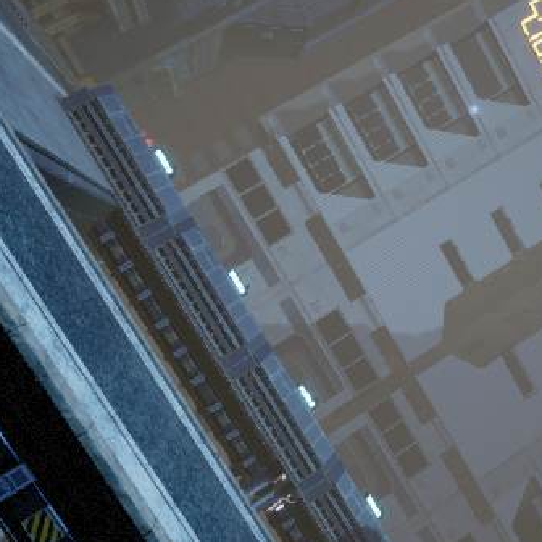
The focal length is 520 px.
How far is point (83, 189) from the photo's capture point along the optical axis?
15305mm

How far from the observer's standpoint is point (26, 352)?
530 cm

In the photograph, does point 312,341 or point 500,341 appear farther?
point 500,341

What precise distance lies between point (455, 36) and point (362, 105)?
13347mm

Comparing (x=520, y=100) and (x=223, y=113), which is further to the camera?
(x=223, y=113)

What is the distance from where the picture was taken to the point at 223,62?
47.6 meters

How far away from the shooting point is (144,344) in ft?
33.0

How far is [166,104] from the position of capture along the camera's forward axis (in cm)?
5960

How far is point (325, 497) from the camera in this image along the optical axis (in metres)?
21.3

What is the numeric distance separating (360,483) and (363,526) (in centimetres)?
2825

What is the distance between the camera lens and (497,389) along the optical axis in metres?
48.7

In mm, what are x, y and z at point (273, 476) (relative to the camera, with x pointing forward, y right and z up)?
(21389, 165, -8528)

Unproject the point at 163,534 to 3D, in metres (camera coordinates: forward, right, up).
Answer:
(5.62, -1.13, -2.84)

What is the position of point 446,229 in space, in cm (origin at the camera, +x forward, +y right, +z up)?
(4803, 1673, 391)

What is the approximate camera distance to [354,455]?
47637 millimetres

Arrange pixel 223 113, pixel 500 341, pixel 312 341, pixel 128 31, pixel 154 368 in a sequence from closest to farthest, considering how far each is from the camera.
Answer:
pixel 154 368, pixel 128 31, pixel 312 341, pixel 500 341, pixel 223 113

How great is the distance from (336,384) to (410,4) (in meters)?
47.3

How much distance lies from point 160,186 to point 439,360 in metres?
36.4

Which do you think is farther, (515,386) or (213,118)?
(213,118)

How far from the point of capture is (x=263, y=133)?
50.7 meters

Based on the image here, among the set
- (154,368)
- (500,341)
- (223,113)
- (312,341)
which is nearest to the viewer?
(154,368)

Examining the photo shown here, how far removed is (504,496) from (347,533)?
35.6m

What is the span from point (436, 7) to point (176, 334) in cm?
6020
